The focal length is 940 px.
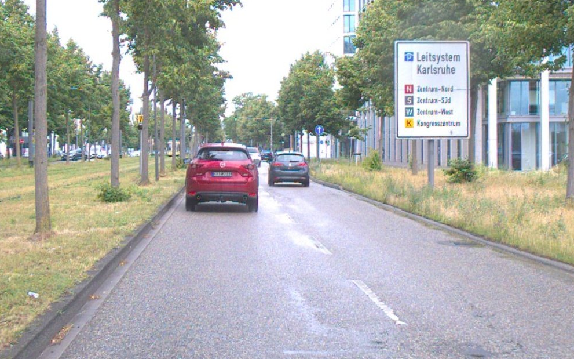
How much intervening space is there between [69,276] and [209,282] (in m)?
1.86

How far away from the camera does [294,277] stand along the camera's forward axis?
11.6 metres

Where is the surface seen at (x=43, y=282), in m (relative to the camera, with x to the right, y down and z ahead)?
(-2.44, 0.99, 9.32)

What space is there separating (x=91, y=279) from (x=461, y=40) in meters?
24.3

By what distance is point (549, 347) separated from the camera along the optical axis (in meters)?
7.56

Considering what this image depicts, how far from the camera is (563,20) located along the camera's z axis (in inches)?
934

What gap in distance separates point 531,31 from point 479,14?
9364mm

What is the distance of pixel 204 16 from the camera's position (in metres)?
33.4

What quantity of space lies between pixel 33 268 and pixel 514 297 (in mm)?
5233

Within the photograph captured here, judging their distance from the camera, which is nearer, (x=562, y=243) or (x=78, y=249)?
(x=78, y=249)

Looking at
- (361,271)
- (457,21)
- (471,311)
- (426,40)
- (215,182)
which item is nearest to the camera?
(471,311)

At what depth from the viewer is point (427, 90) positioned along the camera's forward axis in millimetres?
30178

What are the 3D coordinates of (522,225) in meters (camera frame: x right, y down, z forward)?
(4.11, 0.75, 16.60)

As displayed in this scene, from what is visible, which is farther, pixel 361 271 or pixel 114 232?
pixel 114 232

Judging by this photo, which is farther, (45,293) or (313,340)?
(45,293)

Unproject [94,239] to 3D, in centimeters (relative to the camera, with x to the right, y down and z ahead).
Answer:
(-283, 83, 1367)

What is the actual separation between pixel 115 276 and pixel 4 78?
4630cm

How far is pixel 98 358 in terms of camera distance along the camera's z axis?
692cm

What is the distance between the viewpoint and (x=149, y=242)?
15.3 metres

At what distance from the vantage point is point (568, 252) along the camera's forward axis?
1383cm

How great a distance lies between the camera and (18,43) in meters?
54.2

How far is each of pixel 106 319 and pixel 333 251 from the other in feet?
21.9

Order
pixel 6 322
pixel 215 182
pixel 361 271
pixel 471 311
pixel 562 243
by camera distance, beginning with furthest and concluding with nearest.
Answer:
pixel 215 182 > pixel 562 243 > pixel 361 271 > pixel 471 311 > pixel 6 322
